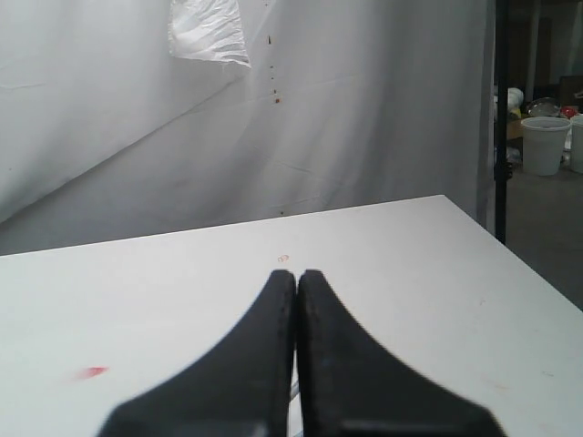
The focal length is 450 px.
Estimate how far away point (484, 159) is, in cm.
98.1
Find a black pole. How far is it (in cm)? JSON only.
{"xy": [501, 167], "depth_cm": 88.9}
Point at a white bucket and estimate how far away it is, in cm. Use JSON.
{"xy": [543, 132], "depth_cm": 211.0}
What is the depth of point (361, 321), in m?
0.451
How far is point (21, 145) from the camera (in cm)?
80.7
